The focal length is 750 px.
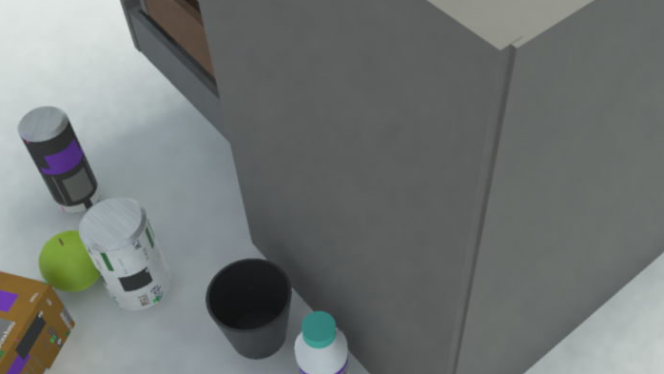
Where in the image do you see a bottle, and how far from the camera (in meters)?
[322,362], 0.669 meters

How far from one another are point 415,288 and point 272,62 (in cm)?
19.6

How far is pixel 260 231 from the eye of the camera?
2.683ft

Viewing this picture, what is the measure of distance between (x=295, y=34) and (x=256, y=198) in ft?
0.964

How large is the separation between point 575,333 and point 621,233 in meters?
0.160

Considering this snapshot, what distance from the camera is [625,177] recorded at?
0.567 meters

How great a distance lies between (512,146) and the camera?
399 mm

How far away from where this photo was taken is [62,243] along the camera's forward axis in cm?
80.1

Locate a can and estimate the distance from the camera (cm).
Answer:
(126, 252), 73.8 cm

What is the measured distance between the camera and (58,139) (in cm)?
81.8

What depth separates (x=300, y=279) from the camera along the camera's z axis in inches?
31.02

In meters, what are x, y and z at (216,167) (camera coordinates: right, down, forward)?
(-0.145, -0.025, 0.948)

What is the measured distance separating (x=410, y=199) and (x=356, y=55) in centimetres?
10.1

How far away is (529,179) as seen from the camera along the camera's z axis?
17.48 inches

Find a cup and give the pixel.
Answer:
[251,305]

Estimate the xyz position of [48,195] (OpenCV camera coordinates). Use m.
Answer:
(-0.345, 0.010, 0.930)

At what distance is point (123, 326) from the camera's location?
2.656 ft
